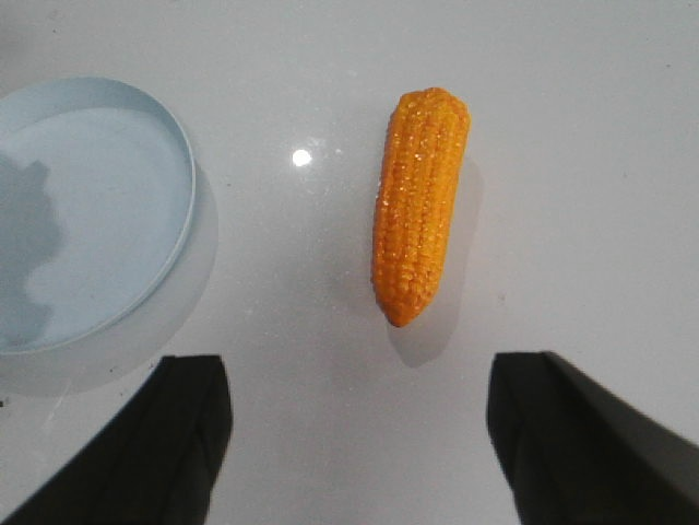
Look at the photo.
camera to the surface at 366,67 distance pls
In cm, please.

About 36.7 centimetres.

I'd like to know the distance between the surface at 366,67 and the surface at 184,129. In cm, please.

About 12.8 centimetres.

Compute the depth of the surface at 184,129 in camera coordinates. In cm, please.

About 34.4 centimetres.

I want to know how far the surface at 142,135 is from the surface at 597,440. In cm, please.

About 34.8 centimetres.

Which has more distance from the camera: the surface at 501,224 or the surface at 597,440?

The surface at 501,224.

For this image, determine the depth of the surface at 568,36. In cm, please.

About 35.9 centimetres.

